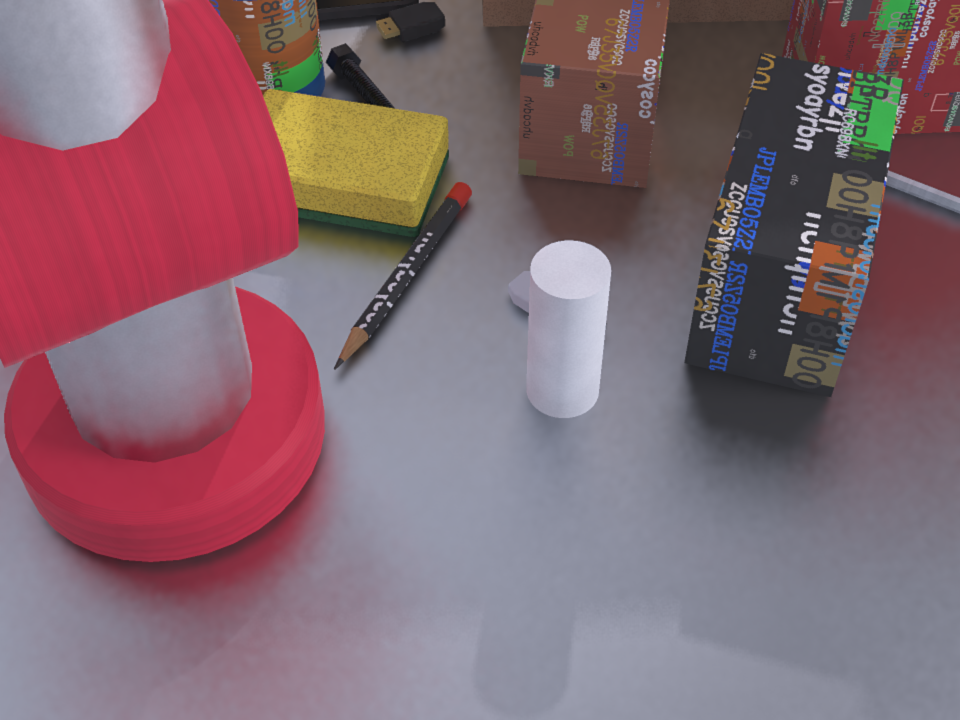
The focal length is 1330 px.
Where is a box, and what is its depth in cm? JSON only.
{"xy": [795, 224], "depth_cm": 55.4}
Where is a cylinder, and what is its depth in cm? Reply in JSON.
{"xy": [566, 327], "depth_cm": 54.2}
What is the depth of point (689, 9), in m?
0.764
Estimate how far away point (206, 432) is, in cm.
53.2
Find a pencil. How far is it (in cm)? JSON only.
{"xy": [405, 270], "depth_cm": 63.3}
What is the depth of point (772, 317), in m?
0.568
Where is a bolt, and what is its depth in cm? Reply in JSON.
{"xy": [355, 75], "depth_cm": 72.4}
